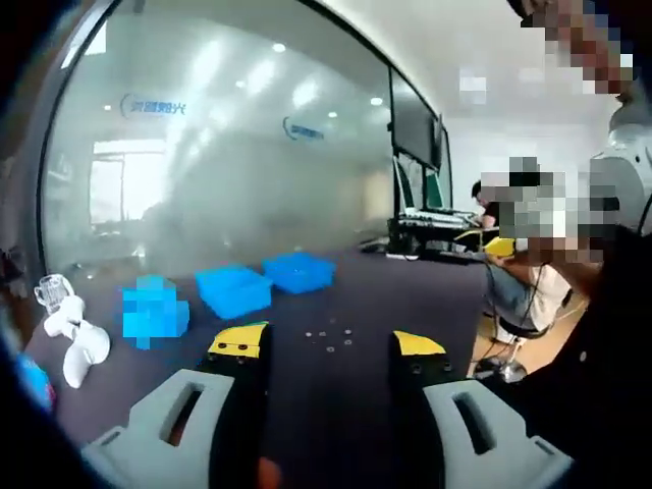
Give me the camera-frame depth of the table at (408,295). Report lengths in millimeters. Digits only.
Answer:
446
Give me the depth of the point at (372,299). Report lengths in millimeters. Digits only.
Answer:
448
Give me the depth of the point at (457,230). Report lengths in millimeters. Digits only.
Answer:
761
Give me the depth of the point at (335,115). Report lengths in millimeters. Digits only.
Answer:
984
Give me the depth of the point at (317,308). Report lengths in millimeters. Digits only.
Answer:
417
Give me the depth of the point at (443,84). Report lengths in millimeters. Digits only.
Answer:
1824
